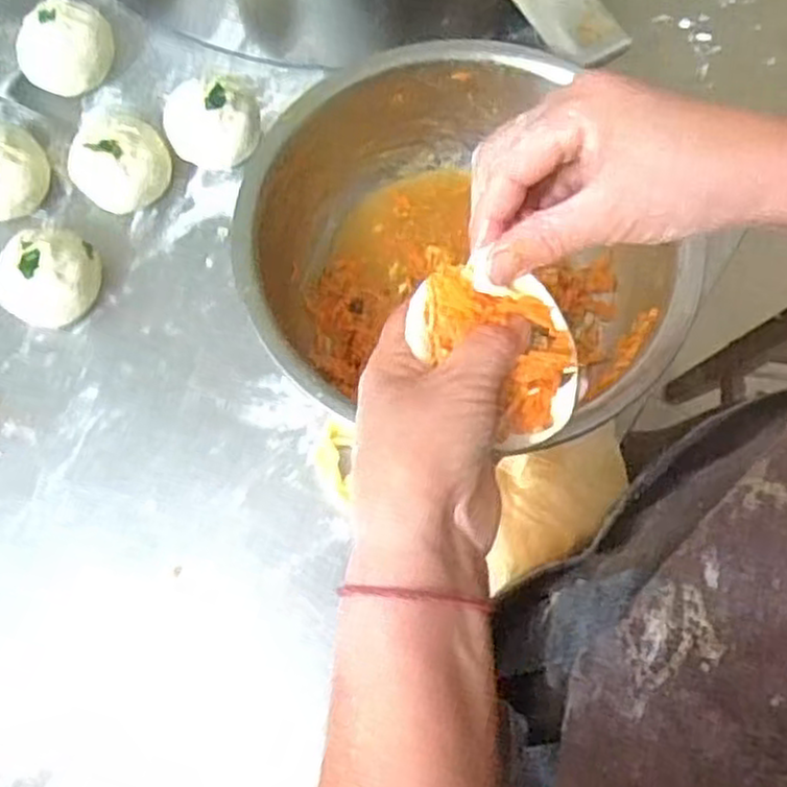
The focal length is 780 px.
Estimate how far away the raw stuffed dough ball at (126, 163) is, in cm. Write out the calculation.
Opposite edges: (67, 164), (172, 164)
Actual size ≈ 6.8 cm
Size in pixels = 172 − 67 = 105 px
Distance from the camera = focal length × actual size ÷ size in pixels = 780 × 6.8 ÷ 105 = 50.5 cm
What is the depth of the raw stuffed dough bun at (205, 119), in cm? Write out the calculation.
Opposite edges: (162, 124), (260, 124)
Actual size ≈ 6.4 cm
Size in pixels = 260 − 162 = 98 px
Distance from the camera = focal length × actual size ÷ size in pixels = 780 × 6.4 ÷ 98 = 50.9 cm
